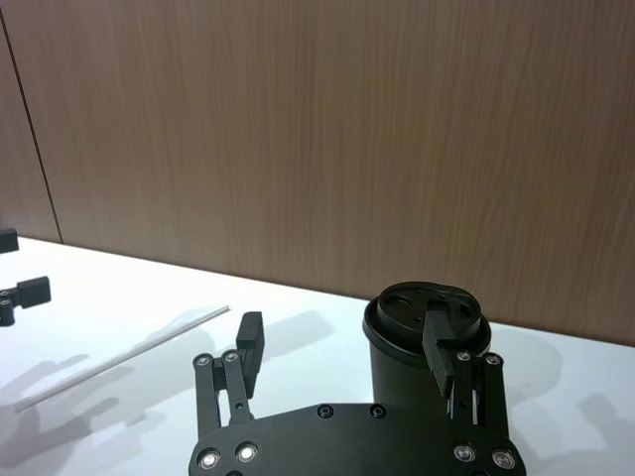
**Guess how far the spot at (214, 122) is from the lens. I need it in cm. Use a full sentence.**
Looking through the camera, the spot at (214, 122) is about 46.6cm away.

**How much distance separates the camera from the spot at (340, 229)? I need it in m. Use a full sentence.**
Along the camera's viewing axis, the spot at (340, 229) is 0.468m out.

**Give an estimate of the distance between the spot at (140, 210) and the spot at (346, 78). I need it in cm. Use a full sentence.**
distance from the spot at (140, 210) to the spot at (346, 78) is roughly 34.8cm

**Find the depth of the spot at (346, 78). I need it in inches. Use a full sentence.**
The spot at (346, 78) has a depth from the camera of 15.7in.

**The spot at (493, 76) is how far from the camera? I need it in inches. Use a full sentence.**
In this image, the depth of the spot at (493, 76) is roughly 14.1in.

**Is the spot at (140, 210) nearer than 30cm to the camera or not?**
No.

